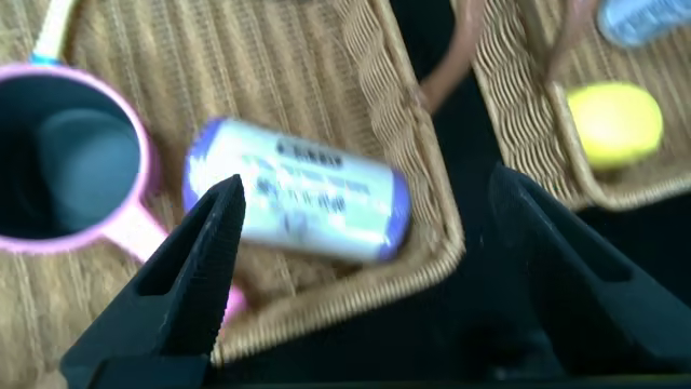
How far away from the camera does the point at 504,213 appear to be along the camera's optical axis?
109mm

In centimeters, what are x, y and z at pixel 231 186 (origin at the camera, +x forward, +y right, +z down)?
(11.1, -3.4, -0.2)

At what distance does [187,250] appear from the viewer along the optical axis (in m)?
0.090

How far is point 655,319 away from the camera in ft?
0.210

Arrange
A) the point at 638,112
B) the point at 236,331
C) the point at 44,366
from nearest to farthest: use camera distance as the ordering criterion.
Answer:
1. the point at 236,331
2. the point at 44,366
3. the point at 638,112

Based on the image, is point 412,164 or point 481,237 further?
point 481,237

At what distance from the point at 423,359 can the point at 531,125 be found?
0.177m

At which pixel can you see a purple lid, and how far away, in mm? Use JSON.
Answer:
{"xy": [398, 217], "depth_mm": 189}

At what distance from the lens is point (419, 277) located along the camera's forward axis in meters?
0.186

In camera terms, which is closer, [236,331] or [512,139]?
[236,331]

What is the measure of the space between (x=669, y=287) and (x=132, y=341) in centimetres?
38.0

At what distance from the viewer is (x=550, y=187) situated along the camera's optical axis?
23.9 cm

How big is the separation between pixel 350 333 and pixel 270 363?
0.181 ft

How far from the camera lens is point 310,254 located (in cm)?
23.9

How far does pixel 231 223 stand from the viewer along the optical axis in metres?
0.108

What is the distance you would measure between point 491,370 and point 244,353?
0.172 meters

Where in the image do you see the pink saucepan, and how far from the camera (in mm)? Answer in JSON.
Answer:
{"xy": [65, 161], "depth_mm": 214}

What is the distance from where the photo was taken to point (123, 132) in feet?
0.722

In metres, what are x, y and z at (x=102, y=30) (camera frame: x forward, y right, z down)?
(0.233, -0.160, -0.110)
